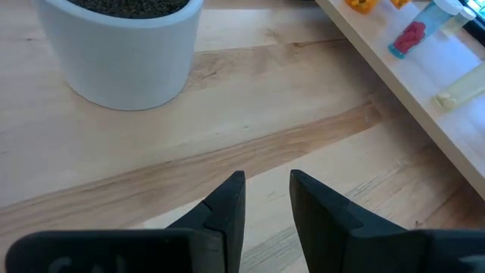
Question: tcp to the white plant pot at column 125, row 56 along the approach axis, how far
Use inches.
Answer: 1.7 inches

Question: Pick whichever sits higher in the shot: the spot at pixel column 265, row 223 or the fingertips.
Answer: the fingertips

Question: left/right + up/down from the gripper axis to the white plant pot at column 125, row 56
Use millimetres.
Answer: 76 millimetres to the left; 52 millimetres up

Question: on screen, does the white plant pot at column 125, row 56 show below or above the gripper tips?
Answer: above

